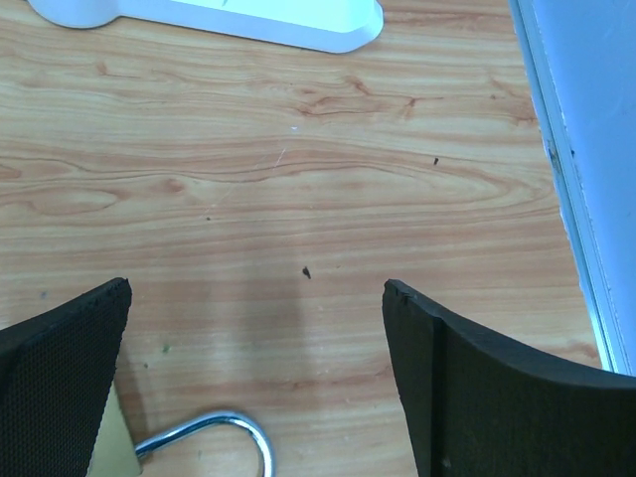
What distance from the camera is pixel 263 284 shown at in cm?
23.5

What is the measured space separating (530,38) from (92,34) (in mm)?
349

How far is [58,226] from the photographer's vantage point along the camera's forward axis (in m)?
0.21

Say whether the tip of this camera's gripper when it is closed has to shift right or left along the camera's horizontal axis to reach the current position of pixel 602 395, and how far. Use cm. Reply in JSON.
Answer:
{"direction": "right", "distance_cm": 5.6}

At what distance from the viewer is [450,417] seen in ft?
0.32

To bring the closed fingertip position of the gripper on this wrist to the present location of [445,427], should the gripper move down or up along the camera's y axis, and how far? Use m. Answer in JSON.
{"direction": "down", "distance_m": 0.024}

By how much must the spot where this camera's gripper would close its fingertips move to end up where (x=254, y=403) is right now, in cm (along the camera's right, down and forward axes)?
(-1.1, 6.7, 7.0)

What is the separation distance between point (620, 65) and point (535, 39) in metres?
0.07

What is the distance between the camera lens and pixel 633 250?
0.34 metres

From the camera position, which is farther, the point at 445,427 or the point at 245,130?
the point at 245,130

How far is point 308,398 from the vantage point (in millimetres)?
227

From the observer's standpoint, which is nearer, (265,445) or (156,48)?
(265,445)

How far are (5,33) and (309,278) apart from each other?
0.735ft

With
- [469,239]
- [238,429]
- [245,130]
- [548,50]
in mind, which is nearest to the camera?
[238,429]

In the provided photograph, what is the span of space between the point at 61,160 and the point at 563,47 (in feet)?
1.38

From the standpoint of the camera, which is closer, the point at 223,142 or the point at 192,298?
the point at 192,298

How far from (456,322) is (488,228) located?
201 mm

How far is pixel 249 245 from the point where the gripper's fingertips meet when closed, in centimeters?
9.3

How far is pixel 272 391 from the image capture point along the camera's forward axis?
222 millimetres

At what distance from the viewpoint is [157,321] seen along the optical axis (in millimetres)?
213

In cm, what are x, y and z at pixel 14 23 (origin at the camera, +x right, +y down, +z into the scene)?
(-17.6, -12.5, 22.8)

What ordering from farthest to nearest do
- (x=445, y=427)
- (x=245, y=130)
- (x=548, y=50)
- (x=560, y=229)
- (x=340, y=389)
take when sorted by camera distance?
(x=548, y=50), (x=560, y=229), (x=245, y=130), (x=340, y=389), (x=445, y=427)

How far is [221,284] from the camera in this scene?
0.747ft

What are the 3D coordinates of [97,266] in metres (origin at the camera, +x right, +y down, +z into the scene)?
(-0.114, 0.015, 0.210)

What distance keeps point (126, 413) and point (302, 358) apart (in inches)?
3.63

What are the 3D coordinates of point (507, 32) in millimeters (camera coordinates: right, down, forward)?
(145, -159, 344)

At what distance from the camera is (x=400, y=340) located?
132mm
